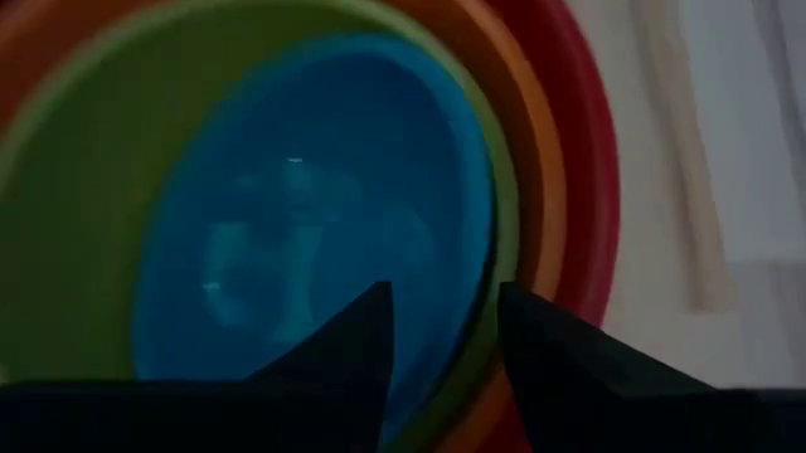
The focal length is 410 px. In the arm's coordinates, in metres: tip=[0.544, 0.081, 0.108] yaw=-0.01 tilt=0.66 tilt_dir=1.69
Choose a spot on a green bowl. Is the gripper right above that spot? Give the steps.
Green bowl: at (102, 130)
Going straight down, the gripper lands at: (445, 324)
Error right in the picture ≈ -0.140 m
Error up in the picture ≈ 0.074 m
Picture right, in the arm's axes = (cos(yaw), sin(yaw)) = (cos(-0.01), sin(-0.01)) = (1.000, -0.010)
Picture up, in the arm's axes = (-sin(yaw), cos(yaw)) = (0.010, 1.000)
Move = error right × picture right + error up × picture up = -0.140 × (1.000, -0.010) + 0.074 × (0.010, 1.000) = (-0.139, 0.075) m
Target = tip + move = (0.544, 0.081) + (-0.139, 0.075) = (0.405, 0.156) m
Length of the move = √((-0.139)² + 0.075²) = 0.158 m
Lined up (within 0.02 m)? 0.158 ≥ 0.02, so no
